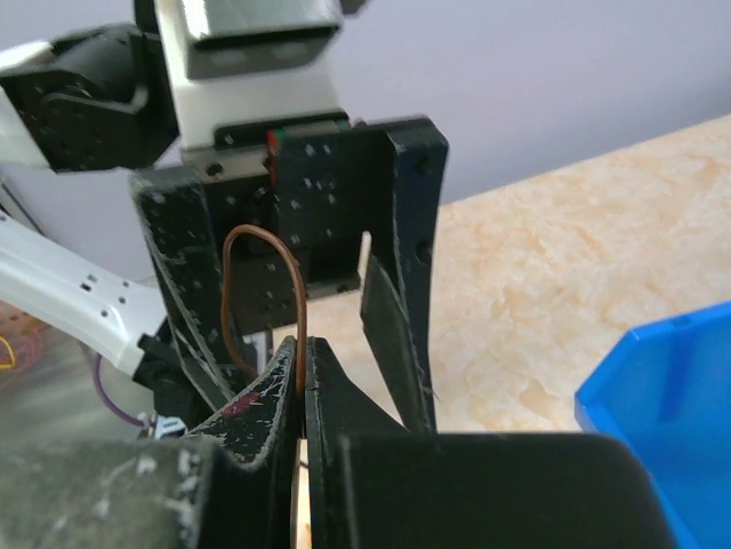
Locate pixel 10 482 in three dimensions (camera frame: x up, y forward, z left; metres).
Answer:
(-0.013, 0.029, 0.023)

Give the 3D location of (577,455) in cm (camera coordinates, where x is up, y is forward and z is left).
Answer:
(-1.2, 3.4, -1.4)

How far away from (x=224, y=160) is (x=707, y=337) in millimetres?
334

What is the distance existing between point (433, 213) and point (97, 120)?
166 millimetres

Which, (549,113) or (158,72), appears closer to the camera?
(158,72)

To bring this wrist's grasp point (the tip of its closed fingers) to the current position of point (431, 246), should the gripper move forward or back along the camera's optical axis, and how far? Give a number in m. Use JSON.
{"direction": "forward", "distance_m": 0.043}

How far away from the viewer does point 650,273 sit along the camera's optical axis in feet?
1.697

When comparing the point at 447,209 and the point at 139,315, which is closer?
the point at 139,315

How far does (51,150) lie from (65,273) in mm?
166

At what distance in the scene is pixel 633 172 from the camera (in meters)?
0.643

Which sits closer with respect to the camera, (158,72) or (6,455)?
(6,455)

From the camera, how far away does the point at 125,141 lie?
231 millimetres

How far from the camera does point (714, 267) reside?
50.4 centimetres

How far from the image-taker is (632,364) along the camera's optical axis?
13.66 inches

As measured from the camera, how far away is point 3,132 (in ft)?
0.832

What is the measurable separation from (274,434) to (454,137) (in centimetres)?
65.9

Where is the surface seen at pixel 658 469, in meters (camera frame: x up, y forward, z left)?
(-0.142, 0.375, -0.212)

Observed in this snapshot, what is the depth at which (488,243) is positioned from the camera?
612 millimetres

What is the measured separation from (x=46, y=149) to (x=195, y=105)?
0.462 feet

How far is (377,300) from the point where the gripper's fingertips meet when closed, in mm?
64

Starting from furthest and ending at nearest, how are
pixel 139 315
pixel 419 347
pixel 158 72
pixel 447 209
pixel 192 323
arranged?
pixel 447 209 → pixel 139 315 → pixel 158 72 → pixel 419 347 → pixel 192 323

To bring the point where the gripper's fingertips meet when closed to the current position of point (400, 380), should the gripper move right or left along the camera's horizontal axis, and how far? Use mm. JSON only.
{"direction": "right", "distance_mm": 31}

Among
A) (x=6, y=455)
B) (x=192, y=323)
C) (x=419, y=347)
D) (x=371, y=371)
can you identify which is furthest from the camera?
(x=371, y=371)

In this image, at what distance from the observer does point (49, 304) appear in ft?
1.217

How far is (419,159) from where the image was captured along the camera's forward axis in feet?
0.571

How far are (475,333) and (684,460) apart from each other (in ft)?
0.650

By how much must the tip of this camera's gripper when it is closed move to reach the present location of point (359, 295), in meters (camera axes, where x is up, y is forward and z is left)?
(-0.004, 0.449, -0.008)
